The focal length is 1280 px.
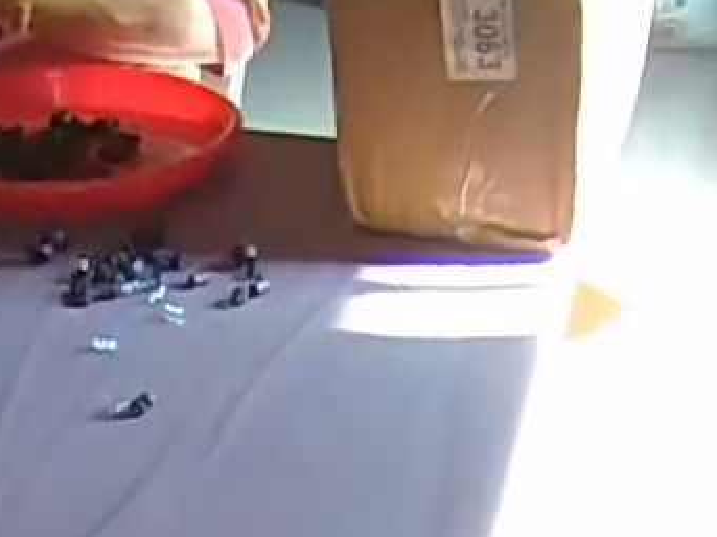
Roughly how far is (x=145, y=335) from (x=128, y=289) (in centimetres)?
4.4

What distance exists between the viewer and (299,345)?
2.280 ft

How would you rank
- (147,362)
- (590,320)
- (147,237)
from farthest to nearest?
(590,320), (147,237), (147,362)

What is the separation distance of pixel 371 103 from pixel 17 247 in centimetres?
22.7

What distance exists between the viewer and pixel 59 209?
31.54 inches

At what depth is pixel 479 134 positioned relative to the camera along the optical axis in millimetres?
769

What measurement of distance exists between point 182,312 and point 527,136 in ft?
0.771

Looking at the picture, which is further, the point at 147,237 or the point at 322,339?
the point at 147,237

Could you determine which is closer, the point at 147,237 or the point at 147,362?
the point at 147,362

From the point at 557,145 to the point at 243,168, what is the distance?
0.755 feet

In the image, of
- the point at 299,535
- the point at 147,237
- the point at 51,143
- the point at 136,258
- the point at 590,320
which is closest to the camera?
the point at 299,535

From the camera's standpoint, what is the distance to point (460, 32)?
70.9 cm

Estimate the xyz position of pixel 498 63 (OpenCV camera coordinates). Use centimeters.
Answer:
(7.8, -11.4, 71.6)

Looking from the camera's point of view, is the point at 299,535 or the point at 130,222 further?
the point at 130,222

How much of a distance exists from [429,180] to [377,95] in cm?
8.2

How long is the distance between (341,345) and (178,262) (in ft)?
0.415

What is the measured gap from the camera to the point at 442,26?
710mm

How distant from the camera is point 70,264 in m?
0.745

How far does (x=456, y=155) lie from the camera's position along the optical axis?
794 mm

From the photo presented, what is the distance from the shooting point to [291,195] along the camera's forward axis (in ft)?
2.828

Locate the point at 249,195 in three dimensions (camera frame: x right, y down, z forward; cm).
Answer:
(-7.3, -4.9, 86.7)

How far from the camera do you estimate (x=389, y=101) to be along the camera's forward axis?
2.501ft

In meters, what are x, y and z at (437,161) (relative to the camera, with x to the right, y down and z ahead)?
(0.050, -0.067, 0.801)
